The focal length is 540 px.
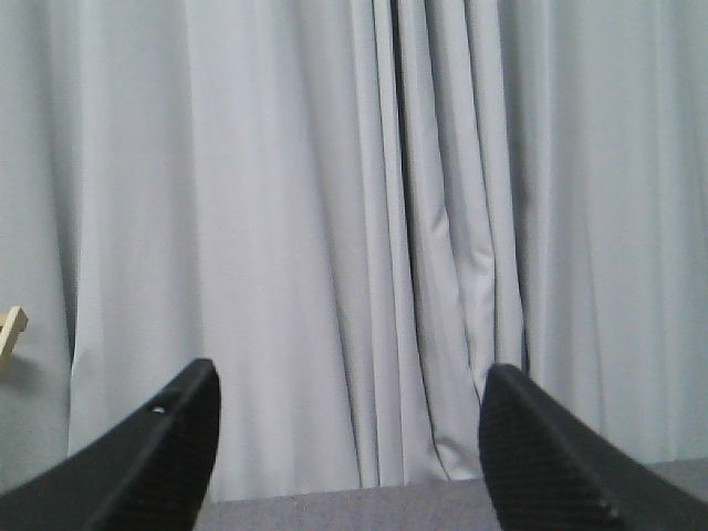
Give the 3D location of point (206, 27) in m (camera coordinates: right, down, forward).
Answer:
(-0.188, -0.274, 0.696)

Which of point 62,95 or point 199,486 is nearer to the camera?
point 199,486

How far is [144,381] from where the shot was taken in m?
0.689

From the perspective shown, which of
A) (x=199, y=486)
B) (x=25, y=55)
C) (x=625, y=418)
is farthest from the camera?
(x=625, y=418)

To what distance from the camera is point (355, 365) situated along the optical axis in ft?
2.419

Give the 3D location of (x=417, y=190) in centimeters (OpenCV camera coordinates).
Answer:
(8.1, -6.7, 69.9)

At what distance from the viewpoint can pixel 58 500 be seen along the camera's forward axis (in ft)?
0.216

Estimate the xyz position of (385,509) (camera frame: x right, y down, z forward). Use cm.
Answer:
(3.8, 32.6, 67.2)

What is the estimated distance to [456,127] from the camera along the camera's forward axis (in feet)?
2.315

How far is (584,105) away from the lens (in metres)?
0.739

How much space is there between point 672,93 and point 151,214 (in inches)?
27.11

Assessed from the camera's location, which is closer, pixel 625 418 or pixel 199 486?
pixel 199 486

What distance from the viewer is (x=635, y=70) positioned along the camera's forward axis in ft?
2.433

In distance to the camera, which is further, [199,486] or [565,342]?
[565,342]

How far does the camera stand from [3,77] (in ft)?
2.132

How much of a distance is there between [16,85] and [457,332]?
617 mm

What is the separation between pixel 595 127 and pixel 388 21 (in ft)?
1.039

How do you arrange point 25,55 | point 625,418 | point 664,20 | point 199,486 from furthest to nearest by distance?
point 625,418, point 664,20, point 25,55, point 199,486

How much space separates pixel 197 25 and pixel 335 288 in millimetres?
380

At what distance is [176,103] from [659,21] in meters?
0.637

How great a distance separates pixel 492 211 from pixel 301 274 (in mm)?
261

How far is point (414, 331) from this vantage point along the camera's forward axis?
0.711 metres

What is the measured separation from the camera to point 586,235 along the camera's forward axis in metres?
0.764
